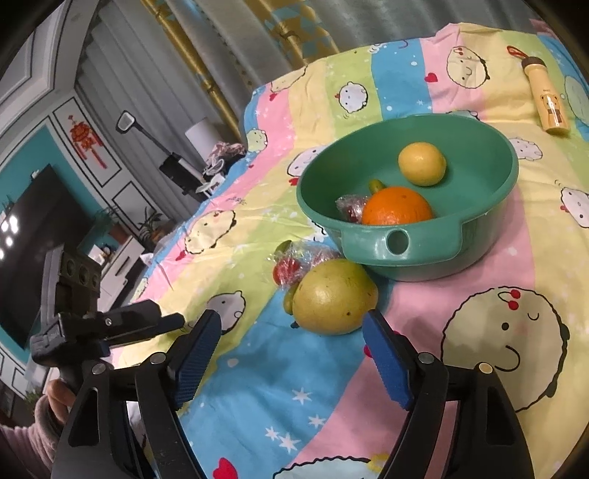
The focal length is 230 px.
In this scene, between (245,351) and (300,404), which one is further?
(245,351)

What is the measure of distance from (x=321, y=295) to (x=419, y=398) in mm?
100

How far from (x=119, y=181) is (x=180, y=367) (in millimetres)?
2642

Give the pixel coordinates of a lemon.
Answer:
[422, 164]

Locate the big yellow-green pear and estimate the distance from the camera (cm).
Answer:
[337,297], 14.2 cm

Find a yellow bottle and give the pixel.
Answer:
(549, 101)

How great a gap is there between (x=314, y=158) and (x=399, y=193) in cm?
10.9

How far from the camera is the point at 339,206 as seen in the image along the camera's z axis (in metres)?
0.239

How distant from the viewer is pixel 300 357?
16.8 centimetres

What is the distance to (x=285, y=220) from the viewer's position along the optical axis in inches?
13.09

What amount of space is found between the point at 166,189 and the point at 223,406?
85.00 inches

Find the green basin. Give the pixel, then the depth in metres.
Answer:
(401,241), 0.110 metres

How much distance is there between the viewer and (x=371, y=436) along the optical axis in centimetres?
9.9

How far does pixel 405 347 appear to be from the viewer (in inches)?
3.09

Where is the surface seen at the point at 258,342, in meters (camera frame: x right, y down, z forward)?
(-0.032, 0.085, 0.200)

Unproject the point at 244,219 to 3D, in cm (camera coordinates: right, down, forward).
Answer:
(-8.8, -6.0, 40.7)

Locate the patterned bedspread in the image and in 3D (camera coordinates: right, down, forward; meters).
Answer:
[258,387], at (-0.029, 0.112, 0.162)

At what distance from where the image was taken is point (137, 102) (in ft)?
3.776

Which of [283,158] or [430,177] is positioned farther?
[283,158]

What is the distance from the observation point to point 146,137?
1.413m

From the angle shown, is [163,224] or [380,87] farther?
[163,224]

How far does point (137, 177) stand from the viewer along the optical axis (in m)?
1.935

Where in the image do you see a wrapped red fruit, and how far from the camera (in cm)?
(352, 208), 23.1 cm
